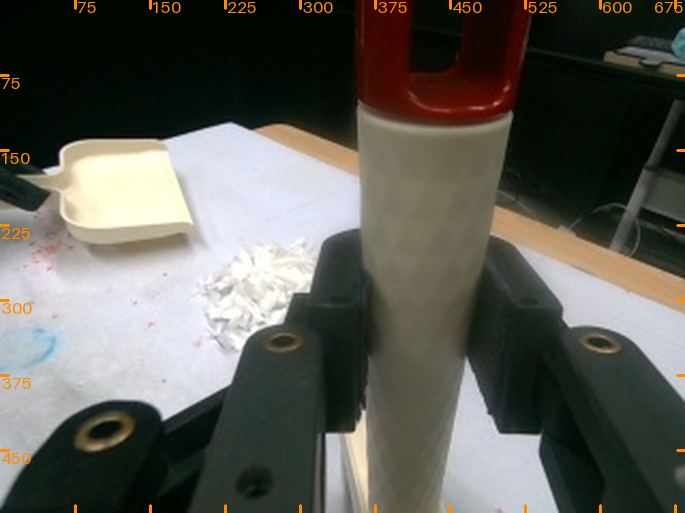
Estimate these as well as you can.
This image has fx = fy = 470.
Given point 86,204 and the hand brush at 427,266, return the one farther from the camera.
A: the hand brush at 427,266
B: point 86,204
B
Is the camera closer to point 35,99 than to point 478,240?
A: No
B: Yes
A
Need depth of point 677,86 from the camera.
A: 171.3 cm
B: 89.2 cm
B
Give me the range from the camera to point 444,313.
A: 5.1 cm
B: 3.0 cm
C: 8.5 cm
C
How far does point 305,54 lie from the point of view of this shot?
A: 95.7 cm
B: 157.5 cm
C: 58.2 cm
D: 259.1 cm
B
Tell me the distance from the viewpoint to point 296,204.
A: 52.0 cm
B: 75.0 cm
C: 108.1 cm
A
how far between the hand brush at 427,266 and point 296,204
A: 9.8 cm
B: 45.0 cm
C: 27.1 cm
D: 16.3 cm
B
